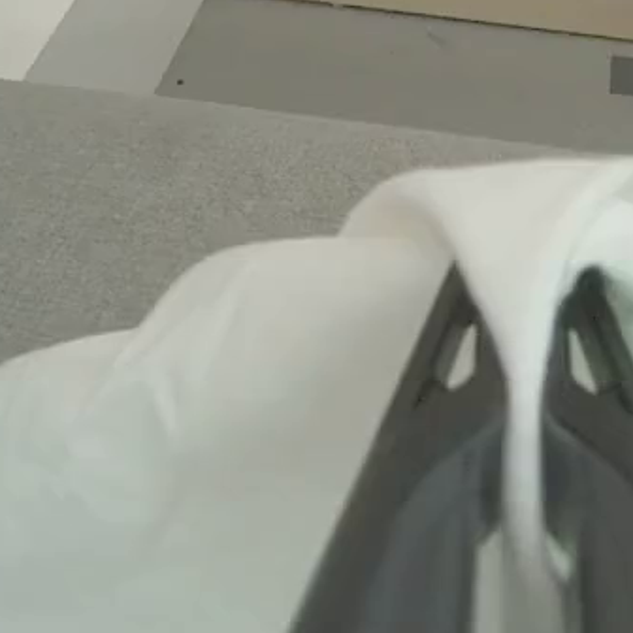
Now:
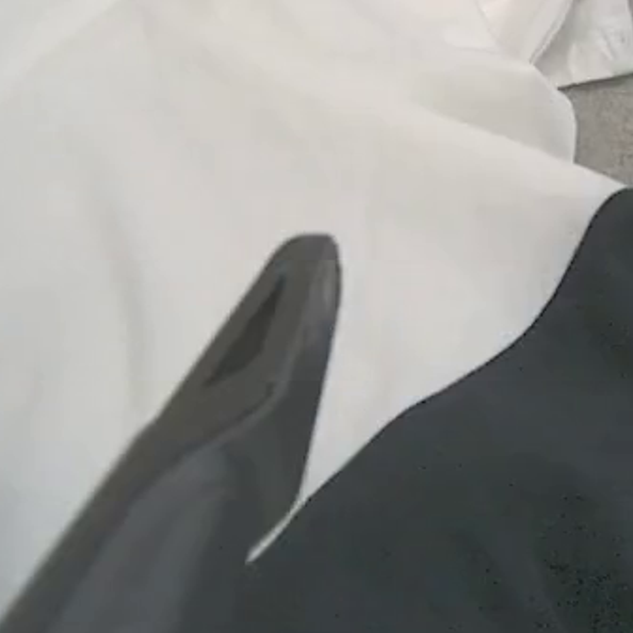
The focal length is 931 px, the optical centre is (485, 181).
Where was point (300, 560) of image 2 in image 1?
out of view
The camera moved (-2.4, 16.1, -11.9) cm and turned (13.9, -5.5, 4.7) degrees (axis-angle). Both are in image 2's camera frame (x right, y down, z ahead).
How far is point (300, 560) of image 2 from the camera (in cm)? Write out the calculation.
In image 1: out of view, so can't triangulate
Depth by eye ≈ 18.3 cm
